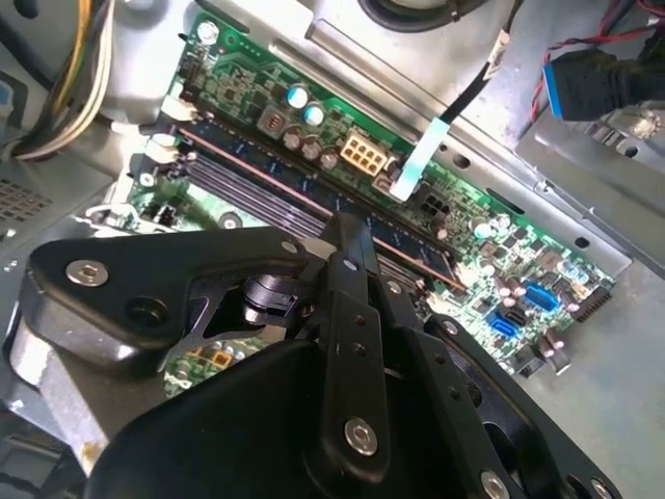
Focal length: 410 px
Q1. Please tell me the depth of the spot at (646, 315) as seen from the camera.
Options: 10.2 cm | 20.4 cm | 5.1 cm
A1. 20.4 cm

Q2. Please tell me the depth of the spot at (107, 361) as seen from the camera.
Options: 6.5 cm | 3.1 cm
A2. 6.5 cm

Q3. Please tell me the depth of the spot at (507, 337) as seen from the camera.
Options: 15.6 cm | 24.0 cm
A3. 24.0 cm

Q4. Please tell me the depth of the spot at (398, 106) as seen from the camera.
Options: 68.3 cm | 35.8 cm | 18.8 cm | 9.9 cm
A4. 18.8 cm

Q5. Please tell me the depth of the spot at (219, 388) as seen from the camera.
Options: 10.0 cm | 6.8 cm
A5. 6.8 cm

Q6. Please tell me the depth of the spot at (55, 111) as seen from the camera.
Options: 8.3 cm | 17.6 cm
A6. 17.6 cm

